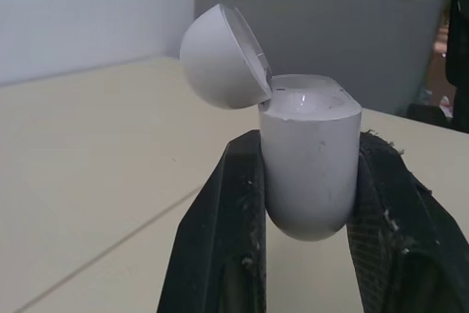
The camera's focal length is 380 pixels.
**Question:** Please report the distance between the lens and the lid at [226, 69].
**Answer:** About 7.1 centimetres.

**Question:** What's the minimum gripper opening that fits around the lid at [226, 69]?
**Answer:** Looks like 1.6 centimetres.

